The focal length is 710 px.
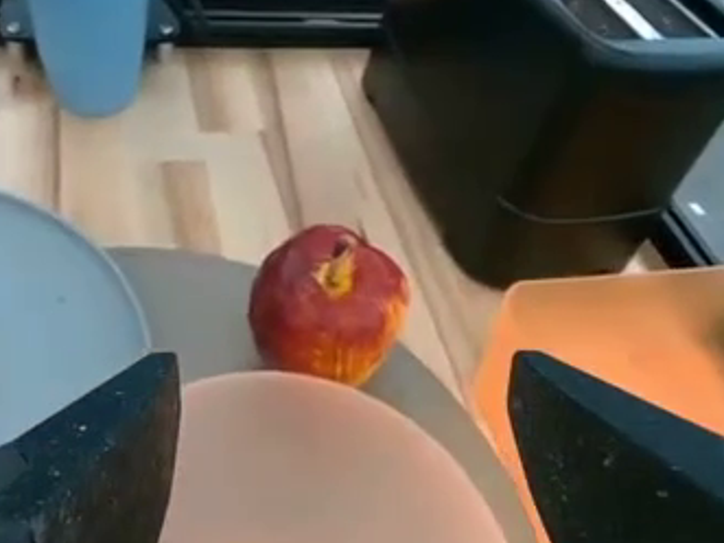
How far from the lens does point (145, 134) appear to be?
1.531ft

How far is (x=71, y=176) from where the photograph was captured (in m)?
0.426

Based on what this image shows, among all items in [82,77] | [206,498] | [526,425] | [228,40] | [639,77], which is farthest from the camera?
[228,40]

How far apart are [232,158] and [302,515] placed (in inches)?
10.05

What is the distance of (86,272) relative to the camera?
0.371 m

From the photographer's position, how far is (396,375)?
38.5 cm

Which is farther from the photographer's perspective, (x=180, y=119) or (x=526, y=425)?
(x=180, y=119)

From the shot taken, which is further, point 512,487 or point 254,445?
point 512,487

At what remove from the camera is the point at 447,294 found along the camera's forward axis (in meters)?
0.435

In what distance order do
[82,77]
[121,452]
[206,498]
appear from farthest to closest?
[82,77], [206,498], [121,452]

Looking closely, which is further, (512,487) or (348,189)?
(348,189)

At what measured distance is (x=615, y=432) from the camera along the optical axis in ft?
0.270

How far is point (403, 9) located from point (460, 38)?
0.249 feet

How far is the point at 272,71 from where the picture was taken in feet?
1.791

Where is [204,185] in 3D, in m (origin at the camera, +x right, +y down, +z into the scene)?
(-0.102, -0.056, 0.449)

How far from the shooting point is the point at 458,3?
0.424 meters

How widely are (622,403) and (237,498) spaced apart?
0.231 metres

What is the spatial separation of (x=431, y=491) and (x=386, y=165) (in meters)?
0.270

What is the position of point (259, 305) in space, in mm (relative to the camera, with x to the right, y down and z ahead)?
(-48, 15, 322)

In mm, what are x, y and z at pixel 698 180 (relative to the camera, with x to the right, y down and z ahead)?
(953, -260, 2127)

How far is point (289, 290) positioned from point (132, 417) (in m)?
0.234

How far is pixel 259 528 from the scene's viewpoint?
0.300 metres

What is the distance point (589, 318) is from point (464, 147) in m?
0.122
